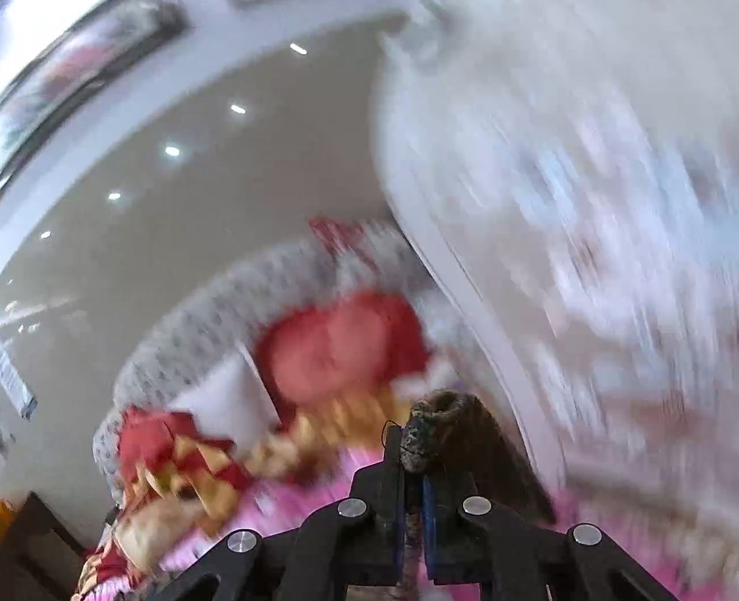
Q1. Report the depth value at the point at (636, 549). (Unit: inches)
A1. Depth: 7.1 in.

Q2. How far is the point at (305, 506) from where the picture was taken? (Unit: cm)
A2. 41.8 cm or so.

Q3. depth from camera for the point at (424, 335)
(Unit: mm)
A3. 804 mm from the camera.

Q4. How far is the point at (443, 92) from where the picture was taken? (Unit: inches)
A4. 9.6 in from the camera.

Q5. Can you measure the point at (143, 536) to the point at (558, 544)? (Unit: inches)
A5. It comes to 24.4 in.

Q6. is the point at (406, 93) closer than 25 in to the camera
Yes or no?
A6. yes

